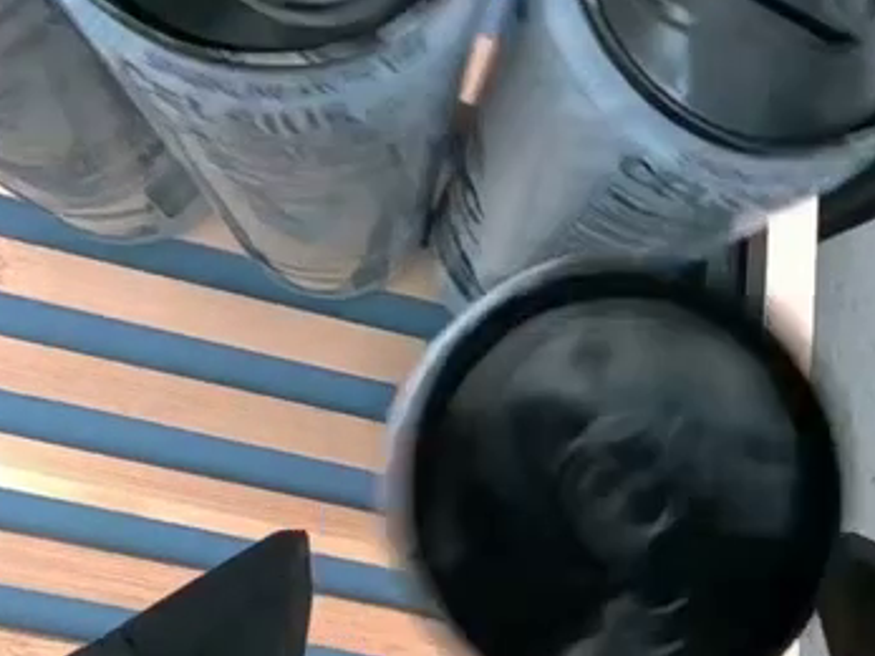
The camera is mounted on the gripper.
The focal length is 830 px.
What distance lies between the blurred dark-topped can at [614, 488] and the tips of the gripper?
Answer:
0.019m
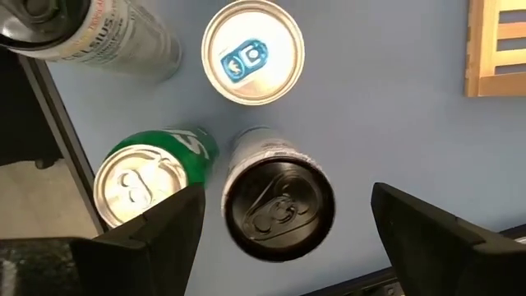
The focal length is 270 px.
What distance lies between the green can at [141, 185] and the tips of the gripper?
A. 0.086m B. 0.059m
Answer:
A
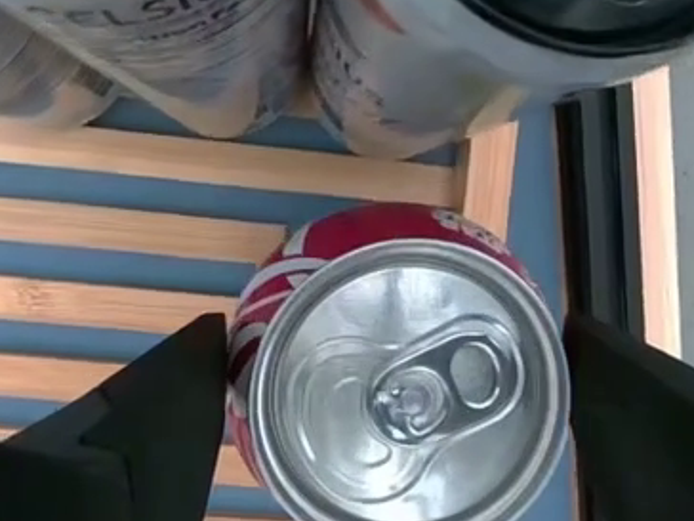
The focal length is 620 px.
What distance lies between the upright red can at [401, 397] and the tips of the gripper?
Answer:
0.014m
